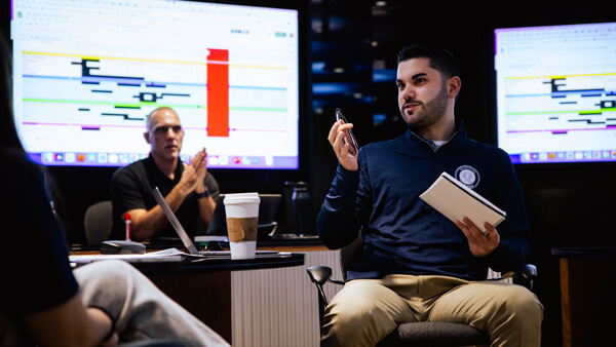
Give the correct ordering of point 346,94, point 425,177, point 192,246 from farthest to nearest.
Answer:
point 346,94, point 425,177, point 192,246

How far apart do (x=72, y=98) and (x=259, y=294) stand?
126 cm

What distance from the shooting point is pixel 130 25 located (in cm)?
302

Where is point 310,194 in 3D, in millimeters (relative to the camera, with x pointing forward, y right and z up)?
(3219, 13, -107)

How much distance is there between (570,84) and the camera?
3146 mm

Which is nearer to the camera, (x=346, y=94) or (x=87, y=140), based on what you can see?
(x=87, y=140)

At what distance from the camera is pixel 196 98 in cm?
311

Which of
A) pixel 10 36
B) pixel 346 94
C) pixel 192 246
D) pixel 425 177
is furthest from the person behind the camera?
pixel 346 94

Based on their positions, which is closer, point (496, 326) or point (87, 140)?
point (496, 326)

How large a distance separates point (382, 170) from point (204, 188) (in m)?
1.13

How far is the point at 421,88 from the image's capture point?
2477 millimetres

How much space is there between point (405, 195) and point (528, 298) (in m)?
0.58

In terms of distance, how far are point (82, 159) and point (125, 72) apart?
46 centimetres

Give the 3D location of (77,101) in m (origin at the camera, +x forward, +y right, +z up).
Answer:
(2.92, -1.07, 0.34)

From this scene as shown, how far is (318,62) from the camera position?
5.03 meters

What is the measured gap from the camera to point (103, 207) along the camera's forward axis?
9.77 ft

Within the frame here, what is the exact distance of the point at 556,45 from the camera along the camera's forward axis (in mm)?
3154

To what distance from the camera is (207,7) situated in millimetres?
3145

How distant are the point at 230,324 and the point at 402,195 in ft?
2.60

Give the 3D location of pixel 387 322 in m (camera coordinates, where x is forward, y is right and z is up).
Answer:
(1.88, 0.24, -0.44)

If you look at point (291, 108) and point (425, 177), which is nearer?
point (425, 177)

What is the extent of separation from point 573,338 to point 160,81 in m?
2.20

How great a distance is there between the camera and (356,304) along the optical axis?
6.19 feet
